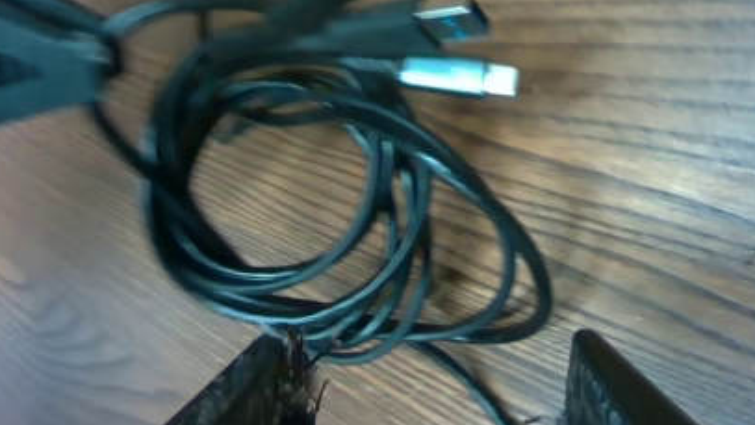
Aiming the end effector at the silver connector near (444, 75) requires, in the camera image, a move up.
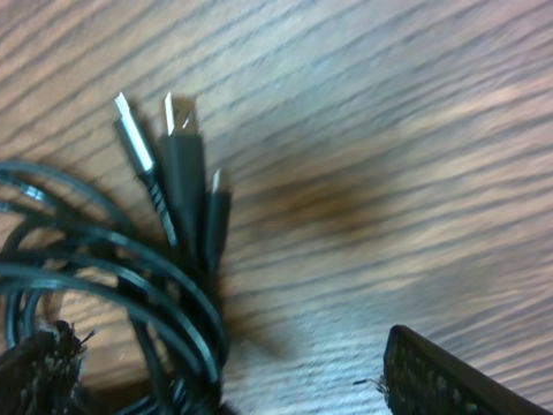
Aiming the end effector at the silver connector near (180, 115) requires, in the camera image, a move up.
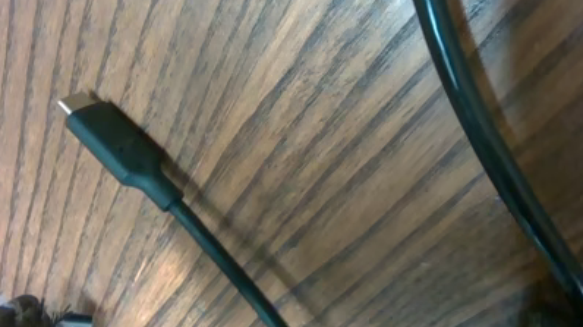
Aiming the end effector at the silver connector near (79, 100) requires, in the camera image, a move up.
